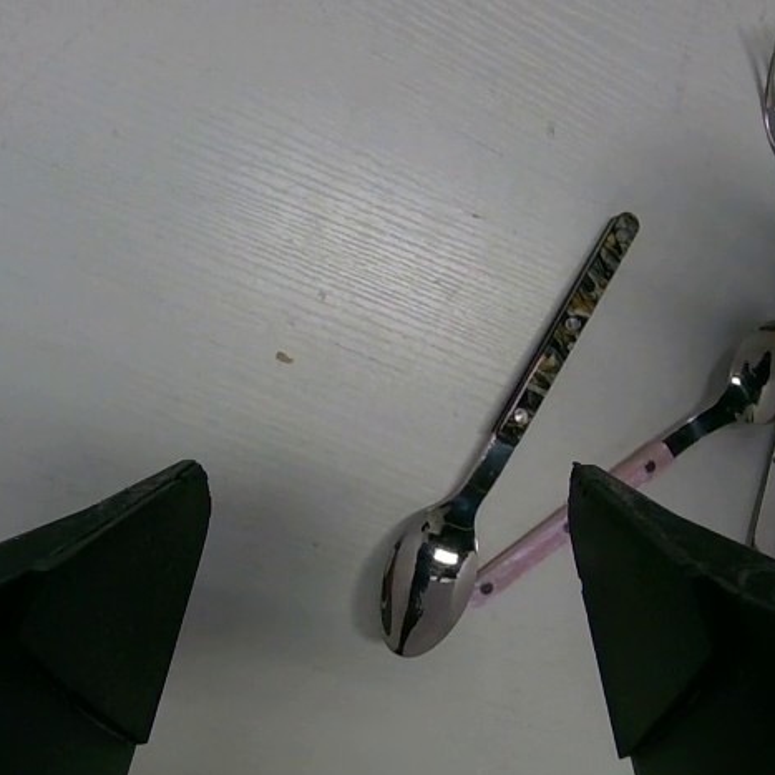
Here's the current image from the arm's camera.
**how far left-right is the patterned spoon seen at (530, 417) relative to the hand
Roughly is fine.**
6 centimeters to the right

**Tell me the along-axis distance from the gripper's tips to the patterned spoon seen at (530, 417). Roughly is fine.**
about 9 centimeters

